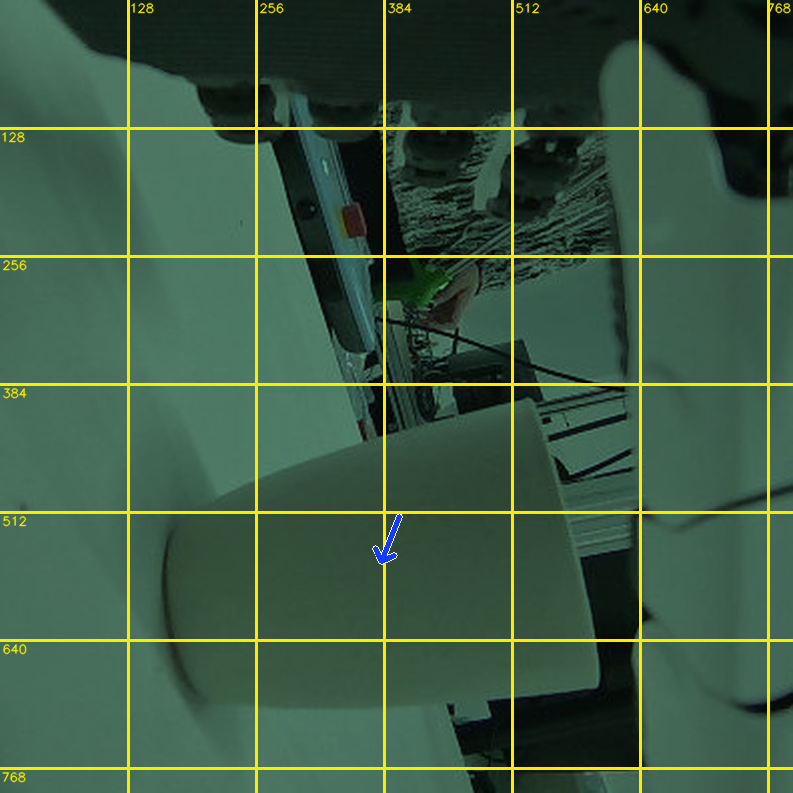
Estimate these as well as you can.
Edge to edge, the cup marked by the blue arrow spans 6 centimeters.
